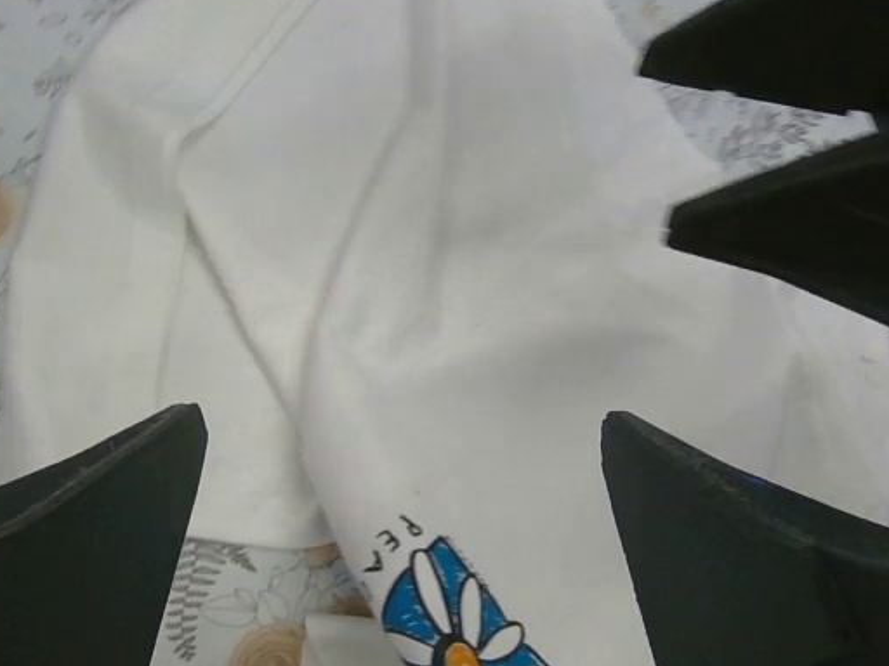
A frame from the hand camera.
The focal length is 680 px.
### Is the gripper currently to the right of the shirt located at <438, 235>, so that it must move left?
no

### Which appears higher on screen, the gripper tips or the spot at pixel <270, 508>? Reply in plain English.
In the 2D image, the gripper tips appear higher than the spot at pixel <270, 508>.

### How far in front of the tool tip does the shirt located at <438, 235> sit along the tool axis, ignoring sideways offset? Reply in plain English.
The axial distance from the jaws to the shirt located at <438, 235> is 190 millimeters.

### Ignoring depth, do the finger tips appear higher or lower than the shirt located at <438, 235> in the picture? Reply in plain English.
The finger tips are lower in the picture.

